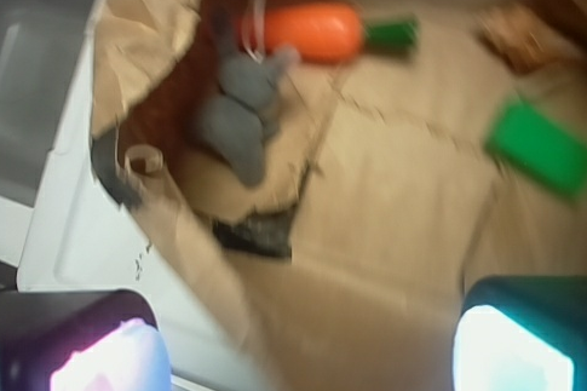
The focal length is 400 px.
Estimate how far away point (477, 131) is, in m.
0.239
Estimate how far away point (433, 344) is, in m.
0.231
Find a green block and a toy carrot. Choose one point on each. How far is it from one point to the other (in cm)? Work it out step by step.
Green block: pixel (527, 138), depth ≈ 22.4 cm
Toy carrot: pixel (328, 32), depth ≈ 23.0 cm
Difference in the image plane ≈ 12.9 cm
Depth difference = 23.0 − 22.4 = 0.6 cm
Distance = √(difference in the image plane² + depth difference²) = √(12.9² + 0.6²) = 12.9 cm
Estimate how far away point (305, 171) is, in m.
0.245
